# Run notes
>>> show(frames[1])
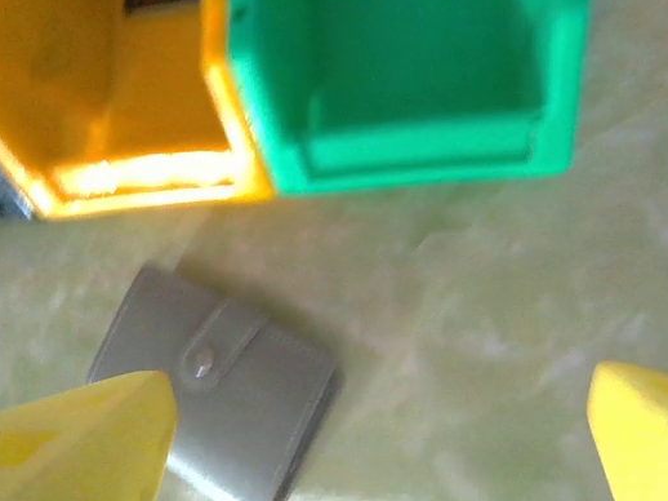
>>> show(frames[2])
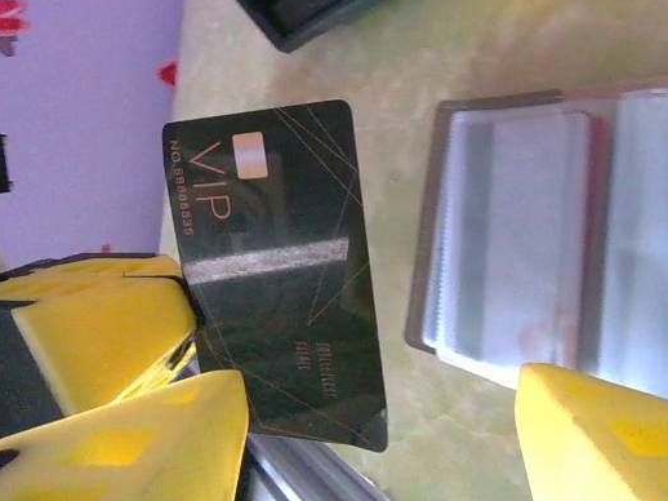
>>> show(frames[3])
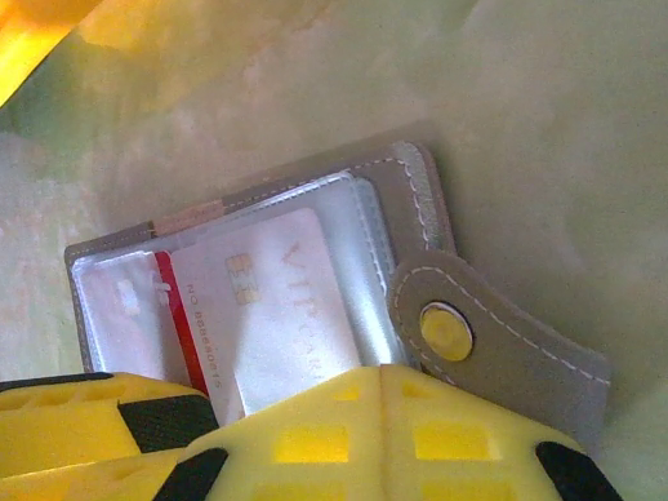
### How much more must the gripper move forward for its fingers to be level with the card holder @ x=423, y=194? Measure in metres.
0.014

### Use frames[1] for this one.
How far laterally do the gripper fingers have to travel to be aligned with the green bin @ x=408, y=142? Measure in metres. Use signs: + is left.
-0.012

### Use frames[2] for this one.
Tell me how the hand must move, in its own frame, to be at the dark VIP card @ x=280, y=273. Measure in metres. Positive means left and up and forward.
(+0.025, +0.002, +0.036)

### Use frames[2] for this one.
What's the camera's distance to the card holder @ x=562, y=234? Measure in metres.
0.155

